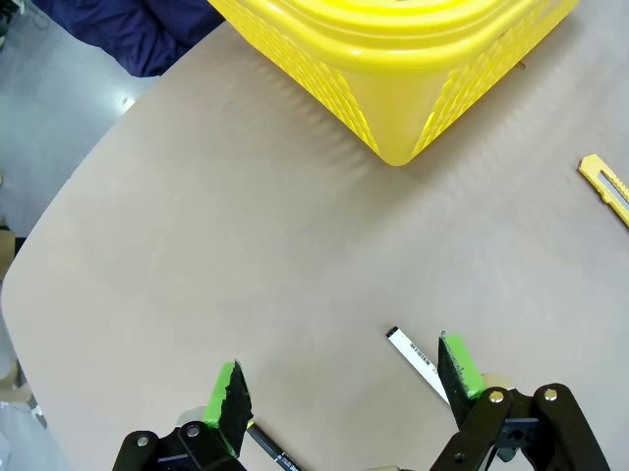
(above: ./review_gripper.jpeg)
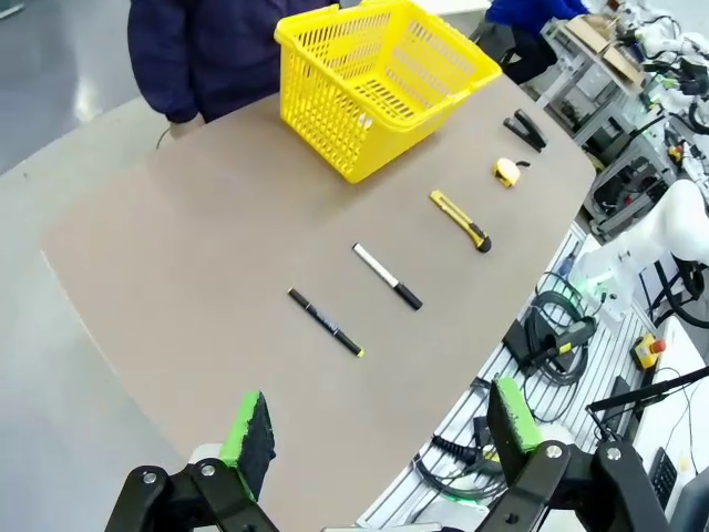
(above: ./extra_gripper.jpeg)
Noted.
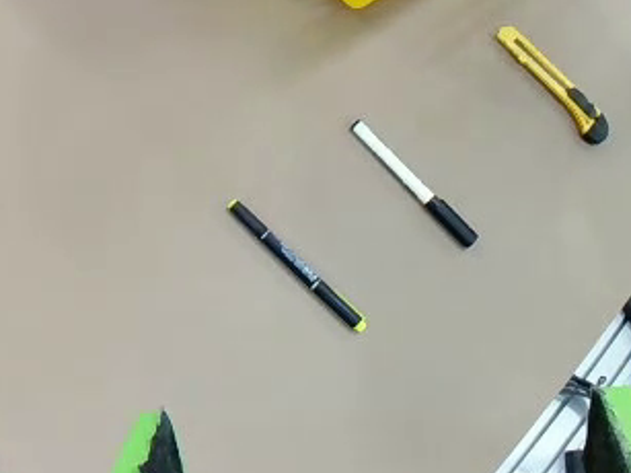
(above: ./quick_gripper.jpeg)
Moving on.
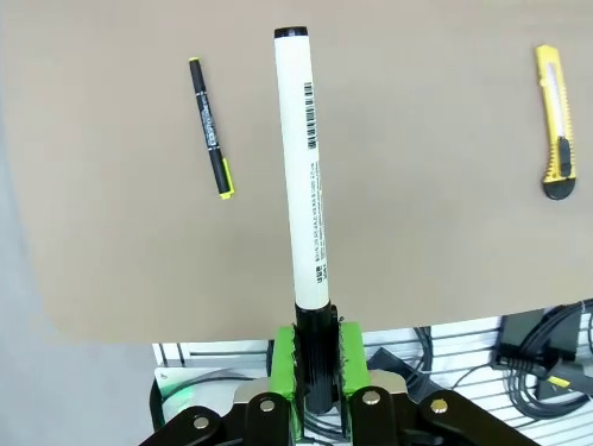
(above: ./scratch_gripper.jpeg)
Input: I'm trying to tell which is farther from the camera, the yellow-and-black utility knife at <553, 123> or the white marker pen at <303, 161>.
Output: the yellow-and-black utility knife
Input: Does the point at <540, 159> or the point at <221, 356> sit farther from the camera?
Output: the point at <221, 356>
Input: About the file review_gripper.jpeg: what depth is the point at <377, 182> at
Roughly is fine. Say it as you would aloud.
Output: twenty-five centimetres
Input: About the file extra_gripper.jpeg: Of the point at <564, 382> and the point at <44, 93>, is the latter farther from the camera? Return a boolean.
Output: true
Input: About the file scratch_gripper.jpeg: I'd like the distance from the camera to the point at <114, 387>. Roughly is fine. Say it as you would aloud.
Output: one hundred fifty-seven centimetres
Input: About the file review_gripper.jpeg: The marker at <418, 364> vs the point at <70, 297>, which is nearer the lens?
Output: the marker at <418, 364>
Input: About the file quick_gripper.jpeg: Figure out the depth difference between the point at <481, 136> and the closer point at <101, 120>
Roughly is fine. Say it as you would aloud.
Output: ten centimetres
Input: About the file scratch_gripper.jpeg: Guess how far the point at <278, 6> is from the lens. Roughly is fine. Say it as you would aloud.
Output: thirty-five centimetres
